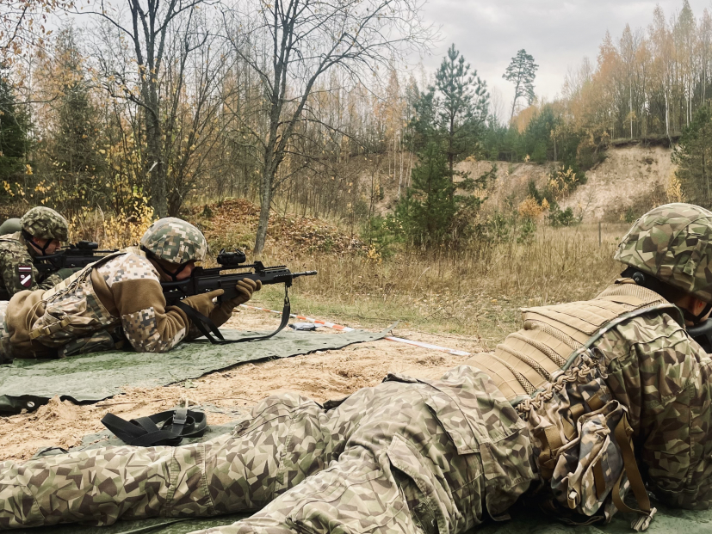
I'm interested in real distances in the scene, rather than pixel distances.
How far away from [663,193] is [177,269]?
4354 cm

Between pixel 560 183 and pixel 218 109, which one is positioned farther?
pixel 560 183

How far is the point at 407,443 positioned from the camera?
1.88m

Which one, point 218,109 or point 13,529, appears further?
point 218,109

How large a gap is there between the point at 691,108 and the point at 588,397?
53945 millimetres

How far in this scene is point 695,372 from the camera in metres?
1.95

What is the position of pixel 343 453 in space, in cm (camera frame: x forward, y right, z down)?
(192, -4, 62)

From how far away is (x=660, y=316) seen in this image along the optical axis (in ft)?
6.70

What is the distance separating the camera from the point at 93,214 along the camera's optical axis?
53.7 feet

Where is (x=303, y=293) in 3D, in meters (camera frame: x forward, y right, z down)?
(10.81, -0.95, 0.49)

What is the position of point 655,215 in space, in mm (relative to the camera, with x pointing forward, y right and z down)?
(2270, 1183, -203)

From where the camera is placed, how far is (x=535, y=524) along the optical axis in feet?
7.32

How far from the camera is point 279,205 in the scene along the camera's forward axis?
21372 mm

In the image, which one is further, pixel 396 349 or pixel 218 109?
pixel 218 109

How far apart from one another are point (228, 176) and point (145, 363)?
18575 mm

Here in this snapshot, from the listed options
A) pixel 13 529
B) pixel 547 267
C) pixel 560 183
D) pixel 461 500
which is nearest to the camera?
pixel 461 500

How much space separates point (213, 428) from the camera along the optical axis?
346 centimetres

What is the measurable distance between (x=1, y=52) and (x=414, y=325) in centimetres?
1387

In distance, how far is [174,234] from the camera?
5.13 metres

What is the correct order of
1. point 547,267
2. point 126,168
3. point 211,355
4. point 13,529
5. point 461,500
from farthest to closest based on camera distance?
point 126,168 > point 547,267 > point 211,355 > point 13,529 > point 461,500

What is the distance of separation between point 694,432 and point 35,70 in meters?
19.2

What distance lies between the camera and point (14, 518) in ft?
7.43

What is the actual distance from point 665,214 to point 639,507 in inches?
45.1
